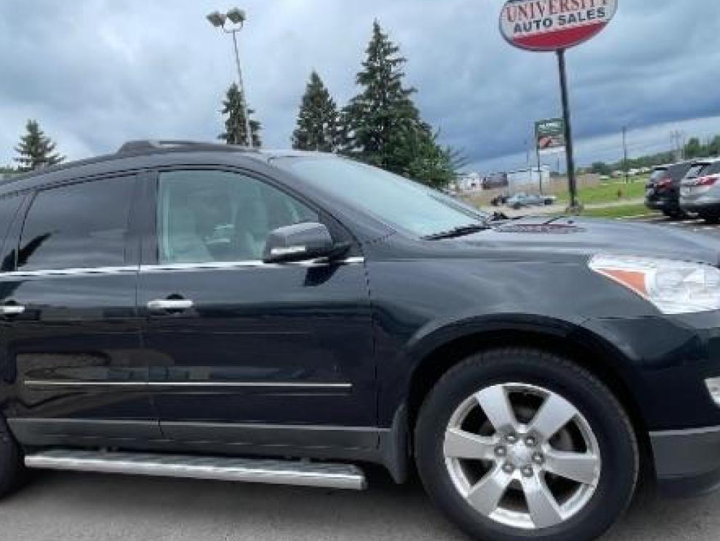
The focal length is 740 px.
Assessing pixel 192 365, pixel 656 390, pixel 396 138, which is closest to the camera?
pixel 656 390

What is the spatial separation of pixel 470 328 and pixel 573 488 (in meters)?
0.76

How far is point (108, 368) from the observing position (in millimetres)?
3474

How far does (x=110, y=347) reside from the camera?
11.3 ft

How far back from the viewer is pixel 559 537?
2.84 metres

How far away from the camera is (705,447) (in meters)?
2.70

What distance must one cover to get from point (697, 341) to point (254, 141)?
161 ft

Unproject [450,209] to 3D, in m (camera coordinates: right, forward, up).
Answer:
(0.48, 4.02, 0.32)

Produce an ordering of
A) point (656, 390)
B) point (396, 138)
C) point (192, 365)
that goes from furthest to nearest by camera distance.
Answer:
point (396, 138) → point (192, 365) → point (656, 390)

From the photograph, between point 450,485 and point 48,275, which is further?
point 48,275

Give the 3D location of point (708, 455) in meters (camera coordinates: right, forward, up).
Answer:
(1.27, 2.71, -0.67)

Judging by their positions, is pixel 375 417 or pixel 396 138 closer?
pixel 375 417

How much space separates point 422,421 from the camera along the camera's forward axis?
2956mm

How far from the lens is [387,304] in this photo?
9.76 feet

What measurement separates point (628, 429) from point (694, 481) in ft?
1.05

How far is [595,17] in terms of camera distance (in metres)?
21.4

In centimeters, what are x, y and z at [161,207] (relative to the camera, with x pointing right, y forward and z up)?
(-95, 353, 30)

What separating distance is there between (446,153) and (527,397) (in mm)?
43690

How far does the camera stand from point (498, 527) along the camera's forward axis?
114 inches

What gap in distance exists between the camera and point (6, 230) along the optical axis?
12.8 ft

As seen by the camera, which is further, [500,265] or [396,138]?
[396,138]

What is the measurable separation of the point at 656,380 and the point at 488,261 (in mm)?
748

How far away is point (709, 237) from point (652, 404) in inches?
45.5
